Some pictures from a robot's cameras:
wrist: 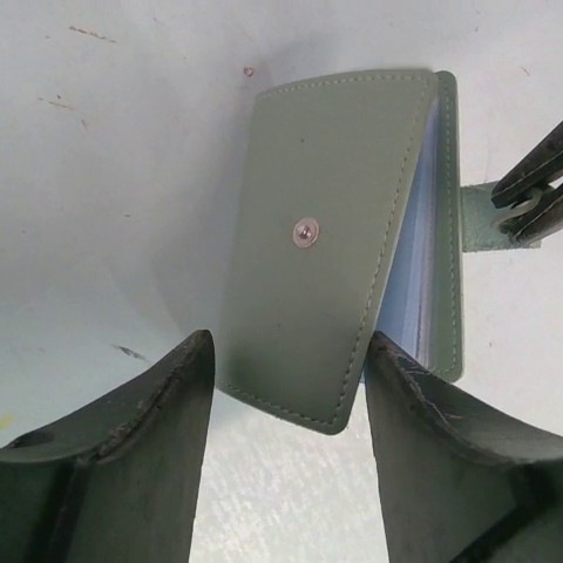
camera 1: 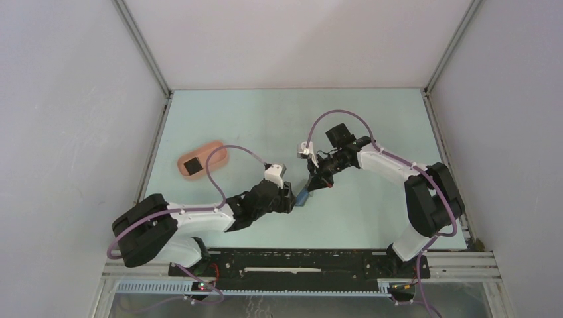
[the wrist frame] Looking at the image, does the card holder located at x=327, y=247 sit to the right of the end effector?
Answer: Yes.
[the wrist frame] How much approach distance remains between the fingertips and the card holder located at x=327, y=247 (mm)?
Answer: 16
